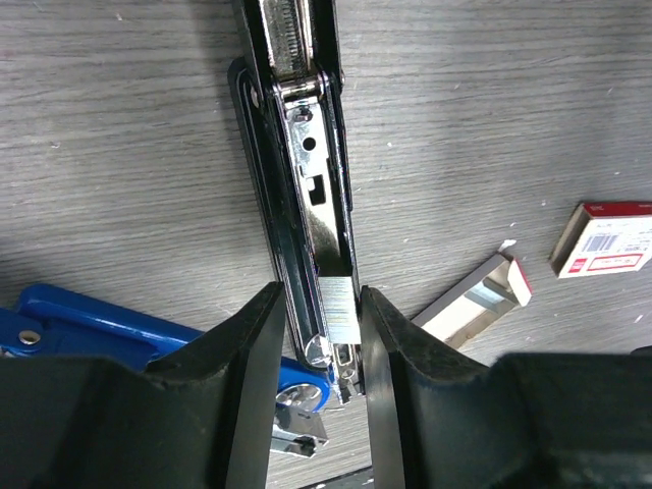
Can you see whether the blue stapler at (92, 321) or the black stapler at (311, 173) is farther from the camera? The blue stapler
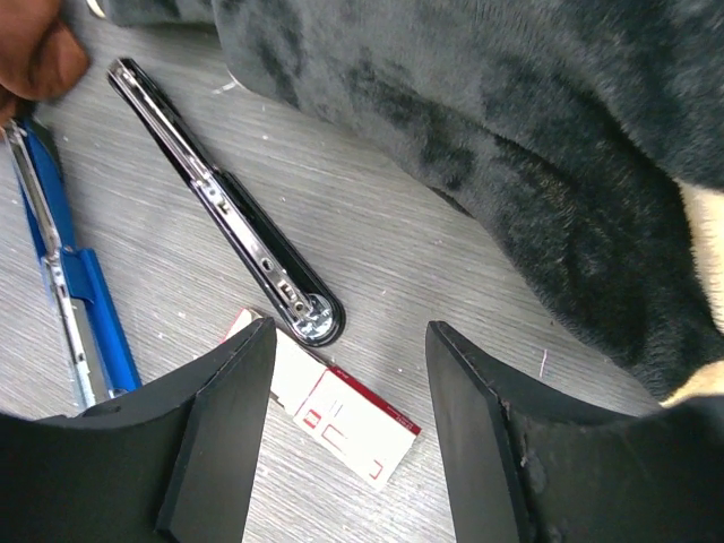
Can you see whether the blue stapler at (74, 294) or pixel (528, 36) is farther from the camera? The blue stapler at (74, 294)
